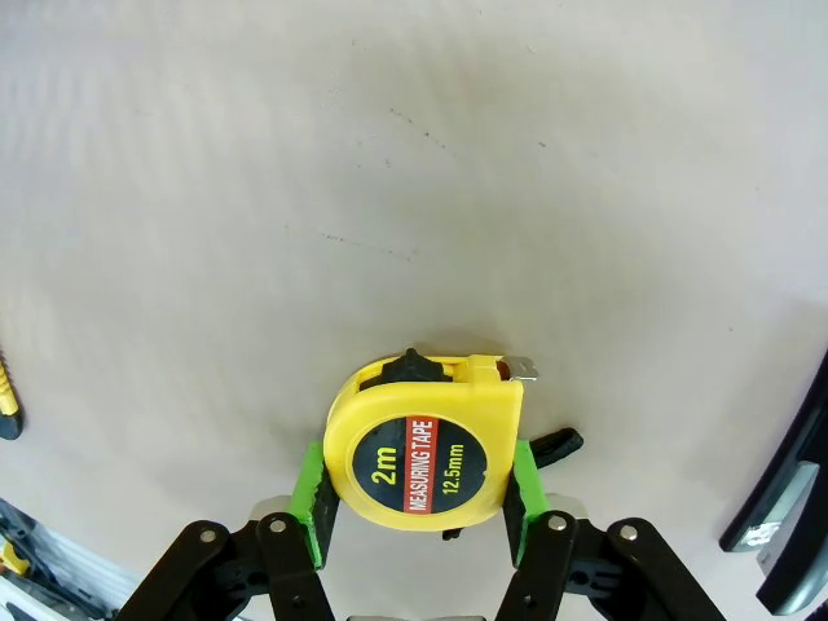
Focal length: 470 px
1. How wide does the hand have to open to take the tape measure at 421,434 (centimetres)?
5.0
